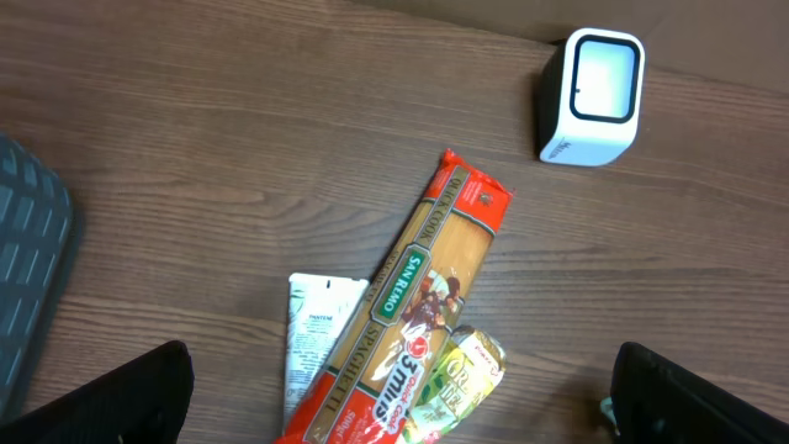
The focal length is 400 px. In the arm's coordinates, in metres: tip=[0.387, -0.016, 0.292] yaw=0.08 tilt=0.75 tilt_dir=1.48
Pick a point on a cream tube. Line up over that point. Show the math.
Cream tube: at (324, 295)
Spot straight below the gripper: (346, 345)
Offset right in the picture: about -0.021 m
Offset up in the picture: about 0.043 m
Picture right, in the arm's axes = (cos(yaw), sin(yaw)) = (cos(0.08), sin(0.08)) = (0.997, 0.080)
Picture up, in the arm's axes = (-sin(yaw), cos(yaw)) = (-0.080, 0.997)
Move = offset right * picture right + offset up * picture up = -0.021 * (0.997, 0.080) + 0.043 * (-0.080, 0.997) = (-0.024, 0.041) m
Target = tip + move = (0.387, -0.016) + (-0.024, 0.041) = (0.363, 0.025) m
Length of the move = sqrt((-0.024)^2 + 0.041^2) = 0.048 m
Already lined up (within 0.02 m)? 0.048 >= 0.02, so no
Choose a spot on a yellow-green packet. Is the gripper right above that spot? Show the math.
Yellow-green packet: at (466, 375)
Spot straight below the gripper: (346, 345)
Offset right in the picture: about 0.102 m
Offset up in the picture: about -0.024 m
Picture right, in the arm's axes = (cos(yaw), sin(yaw)) = (cos(0.08), sin(0.08)) = (0.997, 0.080)
Picture up, in the arm's axes = (-sin(yaw), cos(yaw)) = (-0.080, 0.997)
Move = offset right * picture right + offset up * picture up = 0.102 * (0.997, 0.080) + (-0.024) * (-0.080, 0.997) = (0.104, -0.016) m
Target = tip + move = (0.387, -0.016) + (0.104, -0.016) = (0.491, -0.032) m
Length of the move = sqrt(0.104^2 + (-0.016)^2) = 0.105 m
Lined up (within 0.02 m)? 0.105 >= 0.02, so no
